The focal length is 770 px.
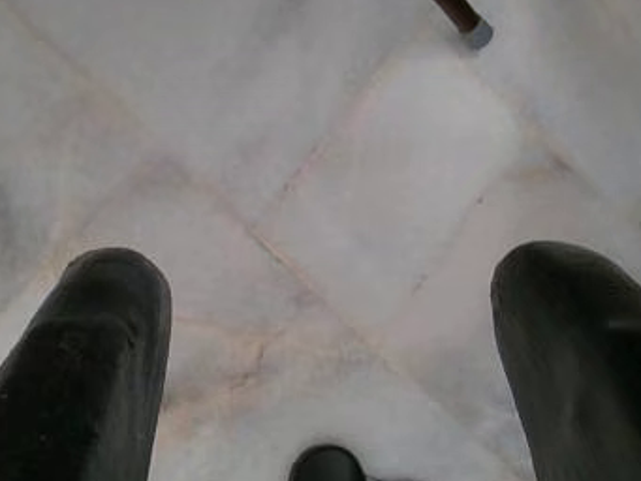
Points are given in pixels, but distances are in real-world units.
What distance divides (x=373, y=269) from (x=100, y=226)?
0.24 meters

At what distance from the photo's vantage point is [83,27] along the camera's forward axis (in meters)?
0.70

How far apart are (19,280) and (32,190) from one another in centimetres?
8.1

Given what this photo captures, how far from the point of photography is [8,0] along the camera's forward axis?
2.273 feet

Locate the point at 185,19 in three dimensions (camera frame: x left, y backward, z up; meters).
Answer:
(0.126, -0.707, 0.205)

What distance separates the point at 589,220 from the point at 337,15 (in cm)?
30.3

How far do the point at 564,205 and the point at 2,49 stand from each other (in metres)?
0.54

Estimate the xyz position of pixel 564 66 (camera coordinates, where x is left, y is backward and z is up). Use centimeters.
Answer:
(-23.4, -74.7, 16.7)

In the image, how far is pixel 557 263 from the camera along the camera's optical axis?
0.10 m

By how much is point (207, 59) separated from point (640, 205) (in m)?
0.43

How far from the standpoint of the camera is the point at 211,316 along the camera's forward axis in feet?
2.19

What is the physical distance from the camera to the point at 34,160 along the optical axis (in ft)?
2.20

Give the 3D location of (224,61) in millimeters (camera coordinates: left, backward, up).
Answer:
(88, -705, 165)

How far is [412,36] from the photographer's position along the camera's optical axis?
2.400ft

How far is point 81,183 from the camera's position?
0.67 m

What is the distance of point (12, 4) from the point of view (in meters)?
0.69

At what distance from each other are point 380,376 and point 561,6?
0.40 m

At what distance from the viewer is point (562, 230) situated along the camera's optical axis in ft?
2.35
